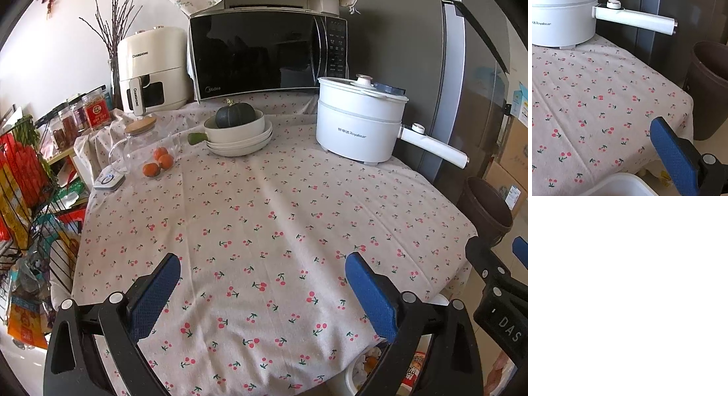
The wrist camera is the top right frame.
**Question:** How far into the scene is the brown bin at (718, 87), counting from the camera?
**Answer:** around 497 millimetres

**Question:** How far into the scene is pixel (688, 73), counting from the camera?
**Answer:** around 634 millimetres

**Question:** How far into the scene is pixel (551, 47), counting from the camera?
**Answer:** around 436 millimetres

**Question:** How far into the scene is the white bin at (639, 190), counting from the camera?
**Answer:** around 288 millimetres

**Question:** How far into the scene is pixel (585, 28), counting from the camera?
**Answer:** around 439 millimetres

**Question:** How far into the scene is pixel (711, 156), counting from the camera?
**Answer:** around 83 millimetres

